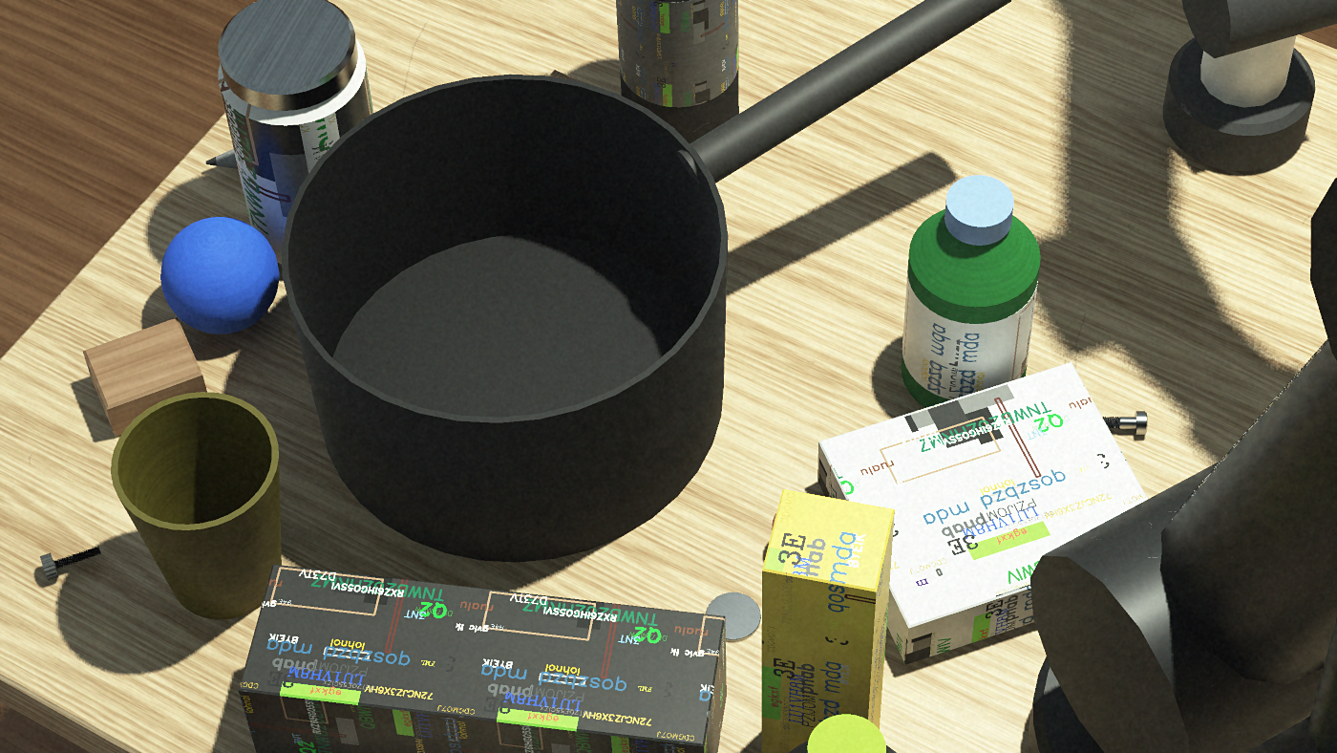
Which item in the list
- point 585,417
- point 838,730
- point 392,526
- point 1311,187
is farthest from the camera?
point 1311,187

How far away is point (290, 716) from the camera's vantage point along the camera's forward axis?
1207mm

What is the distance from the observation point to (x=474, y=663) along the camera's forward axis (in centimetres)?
120.0

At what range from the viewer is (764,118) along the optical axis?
4.290ft

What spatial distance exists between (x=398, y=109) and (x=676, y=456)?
0.208 metres

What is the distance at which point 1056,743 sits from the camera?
3.967 feet

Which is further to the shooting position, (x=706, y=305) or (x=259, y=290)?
(x=259, y=290)

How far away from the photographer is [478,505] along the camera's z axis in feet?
4.177

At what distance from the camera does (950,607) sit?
1253mm

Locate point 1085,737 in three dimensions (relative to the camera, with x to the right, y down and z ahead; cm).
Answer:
(17.7, 15.3, 121.1)

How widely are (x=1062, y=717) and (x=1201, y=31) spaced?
1.206ft

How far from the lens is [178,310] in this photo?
53.76 inches

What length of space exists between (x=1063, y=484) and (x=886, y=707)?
131 mm

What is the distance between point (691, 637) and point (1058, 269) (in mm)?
316

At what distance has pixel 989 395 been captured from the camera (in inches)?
51.96

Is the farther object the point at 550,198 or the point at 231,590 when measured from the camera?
the point at 550,198

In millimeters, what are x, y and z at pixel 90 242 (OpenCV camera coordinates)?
(-477, -111, 2353)
